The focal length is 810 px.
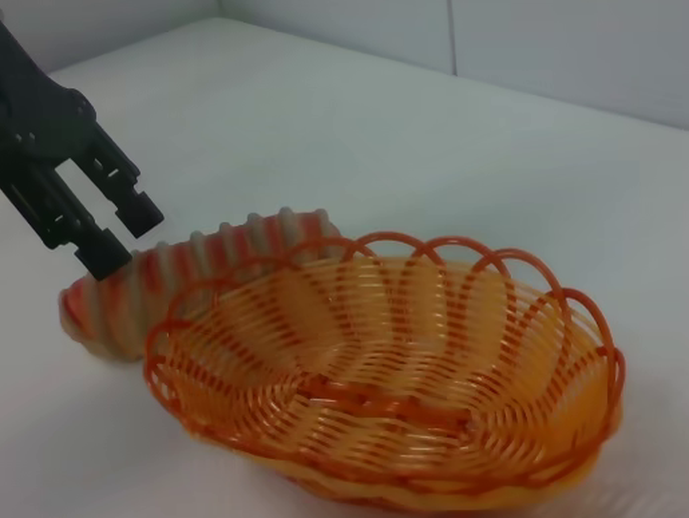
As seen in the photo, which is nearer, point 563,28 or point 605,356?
point 605,356

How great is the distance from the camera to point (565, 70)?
57.2 cm

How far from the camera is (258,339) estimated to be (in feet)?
1.253

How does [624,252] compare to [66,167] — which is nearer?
[624,252]

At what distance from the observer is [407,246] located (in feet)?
1.495

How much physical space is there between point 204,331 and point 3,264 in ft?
0.735

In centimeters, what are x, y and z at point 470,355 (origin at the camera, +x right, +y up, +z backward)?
(5.5, -4.2, -35.3)

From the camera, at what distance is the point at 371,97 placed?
663mm

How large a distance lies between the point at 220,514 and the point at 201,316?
93 millimetres

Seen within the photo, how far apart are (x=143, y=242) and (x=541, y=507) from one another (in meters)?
0.317

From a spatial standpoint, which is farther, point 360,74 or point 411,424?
point 360,74

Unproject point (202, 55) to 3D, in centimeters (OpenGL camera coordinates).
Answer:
(-14.7, 21.1, -84.9)

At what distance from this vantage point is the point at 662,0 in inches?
19.12

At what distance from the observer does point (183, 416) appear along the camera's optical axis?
0.970 feet

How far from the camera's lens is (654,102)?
52.5 centimetres

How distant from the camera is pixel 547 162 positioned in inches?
20.25

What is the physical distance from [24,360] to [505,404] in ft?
0.839

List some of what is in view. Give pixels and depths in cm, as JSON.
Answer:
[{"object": "pale wall", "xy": [474, 15], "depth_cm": 62.1}, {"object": "bread", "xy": [185, 273], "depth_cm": 40.8}, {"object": "basket", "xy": [381, 374], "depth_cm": 35.7}]
